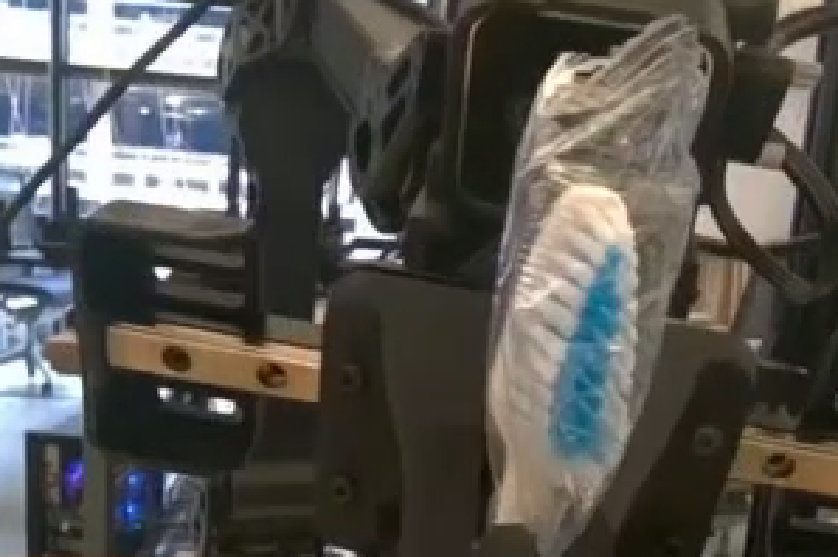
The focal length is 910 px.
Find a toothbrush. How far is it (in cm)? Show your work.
Position in the image: (563, 361)
Edge pixels: (494, 363), (633, 381)
Size in pixels = sqrt((633 - 494)^2 + (381 - 363)^2) = 140 px
Actual size: about 1.6 cm
Depth = focal length * actual size / size in pixels = 910 * 1.6 / 140 = 10.4 cm
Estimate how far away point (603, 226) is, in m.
0.11
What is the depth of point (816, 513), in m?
0.20
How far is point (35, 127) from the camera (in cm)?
420.2
